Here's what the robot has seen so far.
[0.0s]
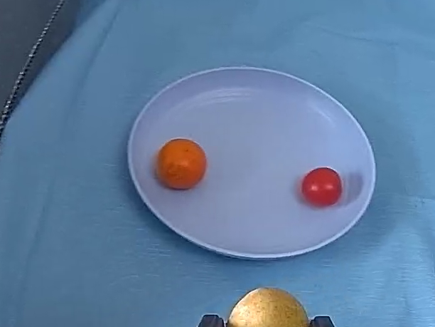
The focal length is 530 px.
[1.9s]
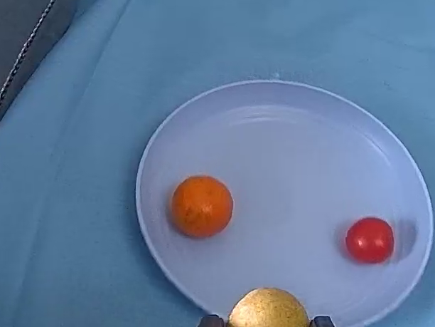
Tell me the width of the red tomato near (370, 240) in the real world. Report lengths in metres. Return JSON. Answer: {"estimate_m": 0.03}
